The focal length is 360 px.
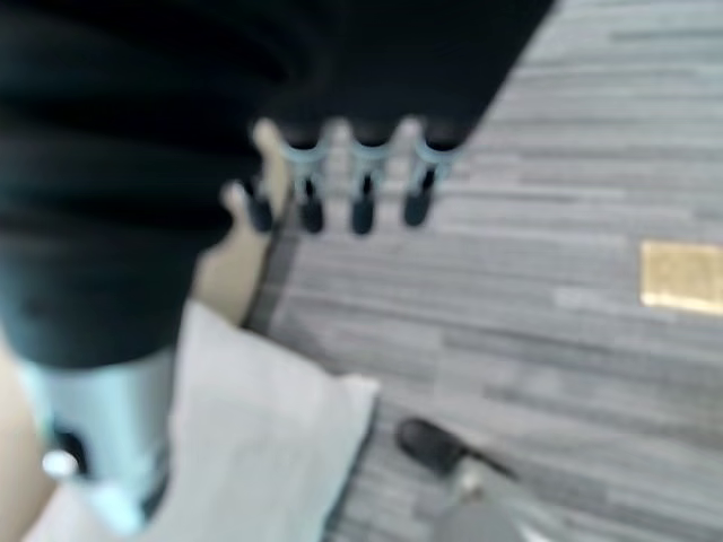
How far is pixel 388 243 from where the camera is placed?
2.257 feet

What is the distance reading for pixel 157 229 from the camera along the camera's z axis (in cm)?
6.2

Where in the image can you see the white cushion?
(253, 435)

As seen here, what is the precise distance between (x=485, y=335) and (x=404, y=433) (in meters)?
0.20

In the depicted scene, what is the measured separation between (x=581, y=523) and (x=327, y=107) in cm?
61.2

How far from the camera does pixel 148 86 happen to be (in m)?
0.05

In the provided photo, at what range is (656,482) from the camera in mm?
463

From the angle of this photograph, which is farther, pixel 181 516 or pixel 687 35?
pixel 687 35

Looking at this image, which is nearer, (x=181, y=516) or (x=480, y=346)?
(x=181, y=516)

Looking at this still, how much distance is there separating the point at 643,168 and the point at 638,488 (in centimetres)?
50.7

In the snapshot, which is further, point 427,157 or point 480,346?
point 480,346

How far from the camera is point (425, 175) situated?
0.13m

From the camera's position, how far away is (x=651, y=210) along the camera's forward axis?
0.58 metres

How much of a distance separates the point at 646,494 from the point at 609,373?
15.7cm

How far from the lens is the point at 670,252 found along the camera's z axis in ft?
1.81

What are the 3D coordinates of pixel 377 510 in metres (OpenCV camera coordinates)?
(0.050, 0.333, 0.535)

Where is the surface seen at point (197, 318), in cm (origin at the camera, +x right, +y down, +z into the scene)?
(-20.1, 4.2, 48.7)

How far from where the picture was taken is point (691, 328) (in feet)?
1.68
